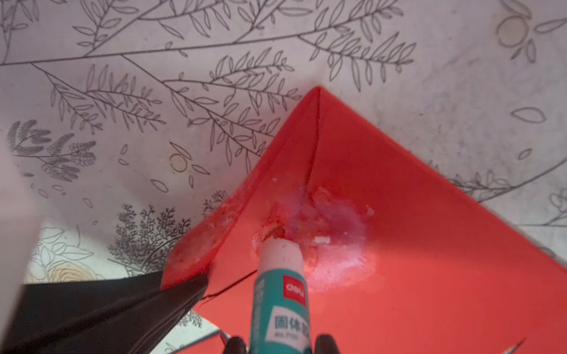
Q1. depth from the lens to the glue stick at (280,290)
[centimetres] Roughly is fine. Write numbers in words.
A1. nine centimetres

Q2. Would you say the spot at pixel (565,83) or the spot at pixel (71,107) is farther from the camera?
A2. the spot at pixel (71,107)

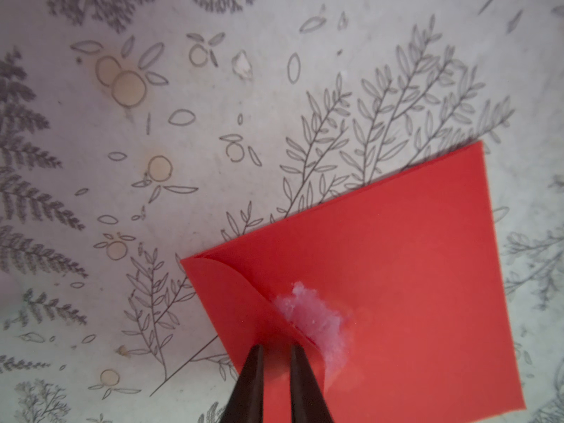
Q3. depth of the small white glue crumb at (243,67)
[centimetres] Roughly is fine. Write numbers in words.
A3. seven centimetres

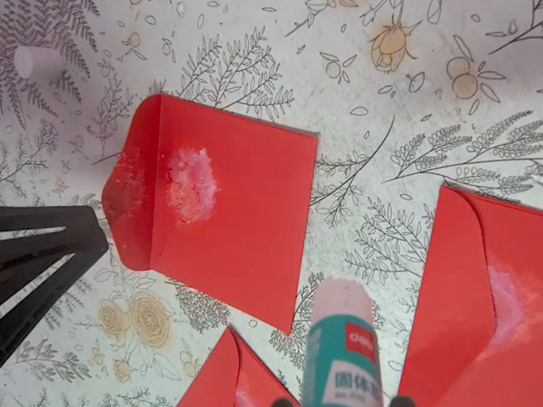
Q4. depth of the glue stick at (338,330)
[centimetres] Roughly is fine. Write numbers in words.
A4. nine centimetres

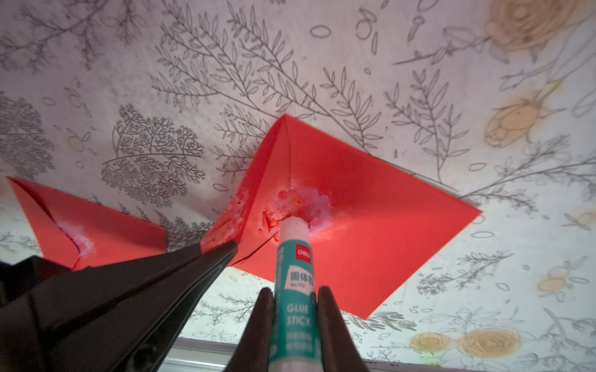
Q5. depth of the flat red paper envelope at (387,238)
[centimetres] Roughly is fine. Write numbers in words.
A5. twelve centimetres

